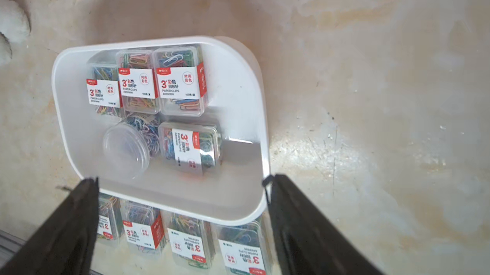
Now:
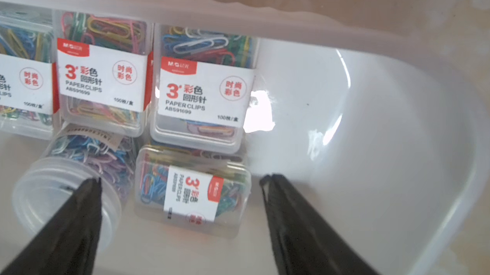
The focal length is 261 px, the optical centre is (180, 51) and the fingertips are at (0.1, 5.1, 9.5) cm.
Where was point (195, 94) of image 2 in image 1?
[173, 84]
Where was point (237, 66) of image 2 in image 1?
[187, 66]
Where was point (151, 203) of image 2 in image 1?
[170, 157]
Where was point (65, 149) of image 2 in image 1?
[124, 122]
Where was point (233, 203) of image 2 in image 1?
[210, 154]
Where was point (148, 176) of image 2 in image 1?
[166, 139]
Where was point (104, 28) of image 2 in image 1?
[136, 60]
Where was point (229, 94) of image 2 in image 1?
[187, 81]
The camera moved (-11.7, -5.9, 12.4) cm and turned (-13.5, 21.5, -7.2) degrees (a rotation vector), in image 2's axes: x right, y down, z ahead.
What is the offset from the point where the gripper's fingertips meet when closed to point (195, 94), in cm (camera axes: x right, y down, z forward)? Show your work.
Match in image 1: (173, 84)
Lens distortion: small
With the camera's turn undone = (173, 84) rotated by (13.5, -21.5, 7.2) degrees = (68, 14)
Shift in x = 68 - 195 = -127 px
Pixels from centre = 68 - 180 = -112 px
Depth = (focal length × move right - pixels from centre × move ahead) / shift = (261 × (-11.7) - (-112) × 12.4) / (-127) = (-3053.7 - (-1388.8)) / (-127) = -1664.9 / (-127) = 13.1 cm
Right of the camera ≈ 0.8 cm
Down from the camera ≈ 2.0 cm
From the fingertips = (right, down, depth) - fingertips = (0.8, 2.0, 13.1) - (0.1, 5.1, 9.5) = (0.7, -3.1, 3.6) cm
Between the fingers? no
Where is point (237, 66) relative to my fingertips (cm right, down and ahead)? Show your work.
Match in image 1: (187, 66)
Lens distortion: small
With the camera's turn undone = (187, 66) rotated by (13.5, -21.5, 7.2) degrees = (86, -3)
Shift in x = 86 - 237 = -151 px
Pixels from centre = 86 - 180 = -94 px
Depth = (focal length × move right - pixels from centre × move ahead) / shift = (261 × (-11.7) - (-94) × 12.4) / (-151) = (-3053.7 - (-1165.6)) / (-151) = -1888.1 / (-151) = 12.5 cm
Right of the camera = (x - centre x) × depth / focal length = (237 - 180) × 12.5 / 261 = 2.7 cm
Down from the camera = (y - centre y) × depth / focal length = (66 - 51) × 12.5 / 261 = 0.7 cm
From the fingertips = (right, down, depth) - fingertips = (2.7, 0.7, 12.5) - (0.1, 5.1, 9.5) = (2.6, -4.4, 3.0) cm
Between the fingers? no
